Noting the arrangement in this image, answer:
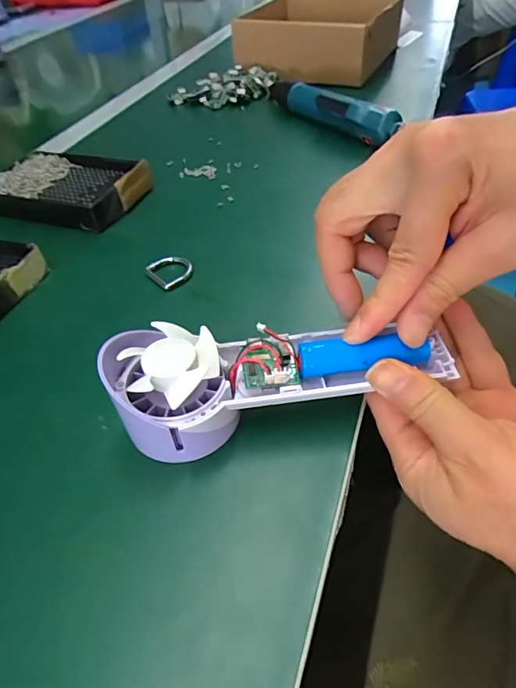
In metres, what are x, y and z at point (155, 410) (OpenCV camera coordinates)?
(-0.051, 0.032, 0.223)

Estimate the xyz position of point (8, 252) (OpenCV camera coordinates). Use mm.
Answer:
(-194, -71, 352)

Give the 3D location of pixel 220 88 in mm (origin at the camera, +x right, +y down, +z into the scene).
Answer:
(-49, -334, 594)

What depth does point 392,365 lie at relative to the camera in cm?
21.2

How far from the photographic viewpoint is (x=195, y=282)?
0.339 m

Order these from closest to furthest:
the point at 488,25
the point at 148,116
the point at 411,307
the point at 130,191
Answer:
the point at 411,307, the point at 130,191, the point at 148,116, the point at 488,25

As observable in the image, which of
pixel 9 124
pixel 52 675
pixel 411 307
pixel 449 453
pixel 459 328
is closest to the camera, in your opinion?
pixel 449 453

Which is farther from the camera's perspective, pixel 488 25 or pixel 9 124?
pixel 488 25

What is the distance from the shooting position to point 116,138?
0.587m

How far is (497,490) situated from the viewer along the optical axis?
0.184m

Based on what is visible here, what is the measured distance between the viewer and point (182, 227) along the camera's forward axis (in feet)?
1.295

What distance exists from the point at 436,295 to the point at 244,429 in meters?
0.117

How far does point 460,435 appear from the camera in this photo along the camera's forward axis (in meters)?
0.199

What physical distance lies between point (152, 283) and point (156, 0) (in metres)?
1.554

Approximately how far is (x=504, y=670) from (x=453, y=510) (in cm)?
15.1

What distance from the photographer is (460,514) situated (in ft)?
0.639

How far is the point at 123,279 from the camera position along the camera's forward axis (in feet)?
1.159

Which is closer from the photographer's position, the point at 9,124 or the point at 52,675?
the point at 52,675

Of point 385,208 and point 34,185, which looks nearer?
point 385,208

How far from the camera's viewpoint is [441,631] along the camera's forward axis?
281 mm

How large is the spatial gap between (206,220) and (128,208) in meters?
0.075

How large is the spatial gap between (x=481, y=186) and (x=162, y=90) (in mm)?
628

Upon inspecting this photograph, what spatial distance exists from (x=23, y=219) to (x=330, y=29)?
0.448m
